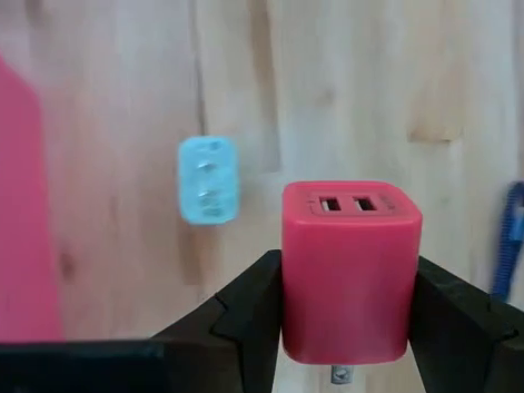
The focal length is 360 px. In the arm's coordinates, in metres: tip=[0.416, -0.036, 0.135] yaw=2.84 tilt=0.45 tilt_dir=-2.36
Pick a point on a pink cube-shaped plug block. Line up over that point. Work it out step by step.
Pink cube-shaped plug block: at (351, 267)
Where the gripper would land: (342, 266)
Error right in the image ≈ -0.006 m, ignoring height (the point only appears right of the landing spot because of the viewpoint)
Error up in the image ≈ 0.003 m
Image right, in the arm's axes = (cos(yaw), sin(yaw)) = (cos(2.84), sin(2.84)) = (-0.955, 0.297)
Image up, in the arm's axes = (-sin(yaw), cos(yaw)) = (-0.297, -0.955)
Move = error right × image right + error up × image up = -0.006 × (-0.955, 0.297) + 0.003 × (-0.297, -0.955) = (0.005, -0.005) m
Goal = tip + move = (0.416, -0.036) + (0.005, -0.005) = (0.421, -0.041) m
Length of the move = √(0.005² + (-0.005)²) = 0.007 m
Lined up already (within 0.02 m)? 0.007 < 0.02, so yes
